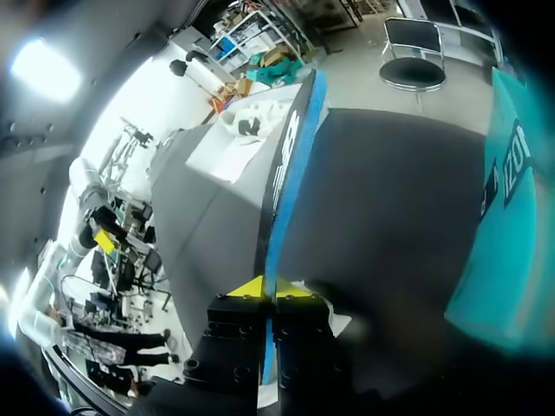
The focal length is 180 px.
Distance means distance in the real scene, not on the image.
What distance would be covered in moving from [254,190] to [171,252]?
0.468 m

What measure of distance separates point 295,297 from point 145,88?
15.977 feet

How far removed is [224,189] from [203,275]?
0.249 m

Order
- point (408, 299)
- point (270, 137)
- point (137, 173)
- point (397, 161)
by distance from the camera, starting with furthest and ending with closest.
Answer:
point (137, 173) → point (270, 137) → point (397, 161) → point (408, 299)

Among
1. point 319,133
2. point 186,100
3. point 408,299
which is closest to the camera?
point 408,299

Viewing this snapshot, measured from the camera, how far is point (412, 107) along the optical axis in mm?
998

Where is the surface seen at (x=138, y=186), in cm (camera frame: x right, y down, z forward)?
(-296.2, -52.2, 325.6)

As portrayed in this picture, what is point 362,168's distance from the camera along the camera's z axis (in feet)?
0.913

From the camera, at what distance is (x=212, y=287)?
37.9 centimetres

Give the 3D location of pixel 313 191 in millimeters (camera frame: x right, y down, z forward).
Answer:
(74, -33, 322)

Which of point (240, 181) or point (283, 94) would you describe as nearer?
point (240, 181)

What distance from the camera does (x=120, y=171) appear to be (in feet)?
7.222

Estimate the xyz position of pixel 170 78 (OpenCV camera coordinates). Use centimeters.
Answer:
(-242.0, -314.4, 301.1)

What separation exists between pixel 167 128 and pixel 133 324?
440.6 cm

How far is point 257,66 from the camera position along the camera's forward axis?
2.517 m

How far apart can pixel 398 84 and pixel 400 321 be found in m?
0.901

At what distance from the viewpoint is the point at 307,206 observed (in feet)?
1.040

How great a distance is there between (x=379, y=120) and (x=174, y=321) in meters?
2.449

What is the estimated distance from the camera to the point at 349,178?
286 millimetres

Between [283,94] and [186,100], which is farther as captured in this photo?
[186,100]

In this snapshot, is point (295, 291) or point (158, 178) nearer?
point (295, 291)

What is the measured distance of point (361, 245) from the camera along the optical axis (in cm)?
23.0

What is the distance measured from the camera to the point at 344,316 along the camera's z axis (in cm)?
19.8
